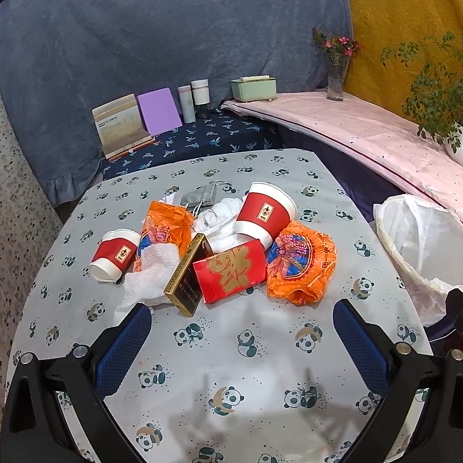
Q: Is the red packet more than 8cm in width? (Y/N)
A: N.
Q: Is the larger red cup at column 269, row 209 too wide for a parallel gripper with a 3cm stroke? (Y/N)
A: Y.
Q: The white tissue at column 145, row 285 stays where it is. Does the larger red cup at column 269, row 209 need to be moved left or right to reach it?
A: left
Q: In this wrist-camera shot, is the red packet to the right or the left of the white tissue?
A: right
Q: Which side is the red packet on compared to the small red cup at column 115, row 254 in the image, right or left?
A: right
